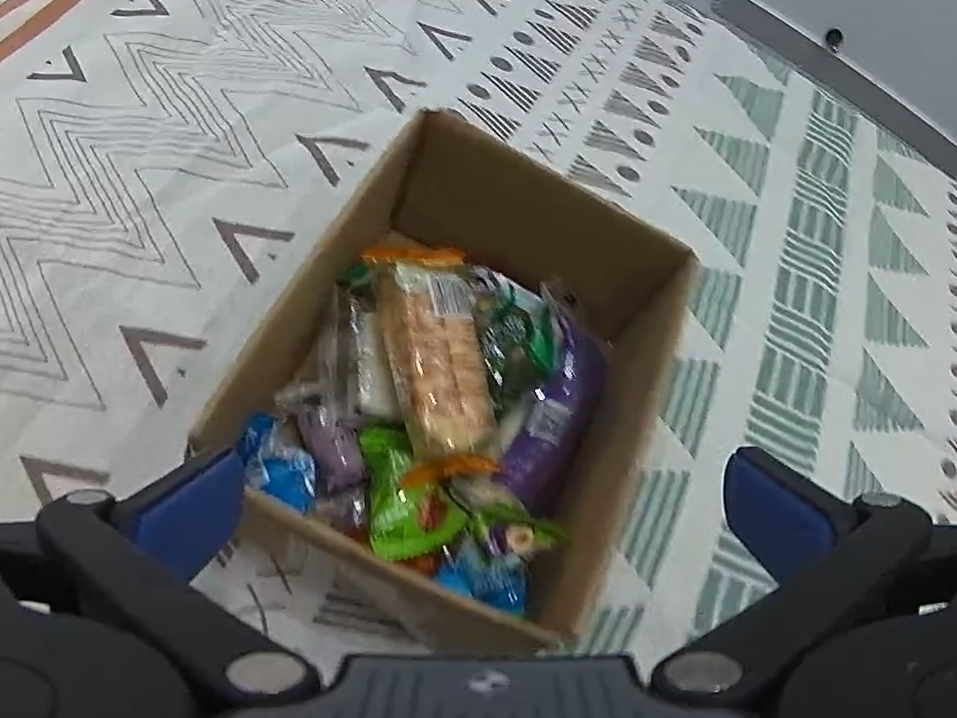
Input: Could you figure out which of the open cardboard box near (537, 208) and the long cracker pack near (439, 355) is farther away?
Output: The open cardboard box.
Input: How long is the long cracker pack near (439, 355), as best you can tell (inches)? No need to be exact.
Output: Around 4 inches.
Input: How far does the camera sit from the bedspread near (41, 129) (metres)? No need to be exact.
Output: Around 0.38 metres.
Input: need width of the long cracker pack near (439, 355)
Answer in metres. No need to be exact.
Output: Around 0.04 metres.
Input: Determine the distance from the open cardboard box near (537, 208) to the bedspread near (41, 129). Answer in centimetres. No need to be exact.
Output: Around 29 centimetres.
